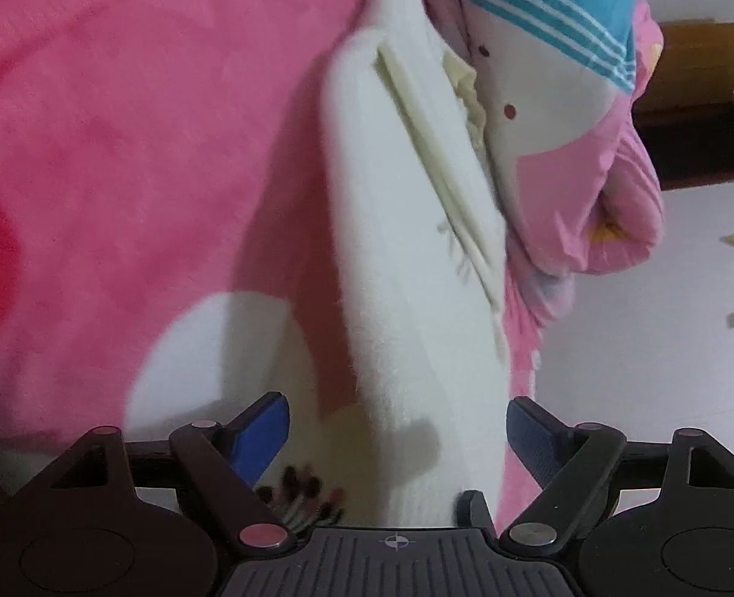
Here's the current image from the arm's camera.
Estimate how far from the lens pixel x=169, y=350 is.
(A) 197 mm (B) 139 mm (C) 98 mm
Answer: B
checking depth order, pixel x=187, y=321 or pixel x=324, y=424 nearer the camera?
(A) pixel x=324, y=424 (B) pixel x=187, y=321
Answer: B
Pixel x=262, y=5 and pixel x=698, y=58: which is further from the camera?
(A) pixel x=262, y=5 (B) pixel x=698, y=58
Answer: B
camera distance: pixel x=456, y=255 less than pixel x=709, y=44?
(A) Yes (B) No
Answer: A
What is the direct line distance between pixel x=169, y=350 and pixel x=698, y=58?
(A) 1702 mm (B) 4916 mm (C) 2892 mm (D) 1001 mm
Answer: C
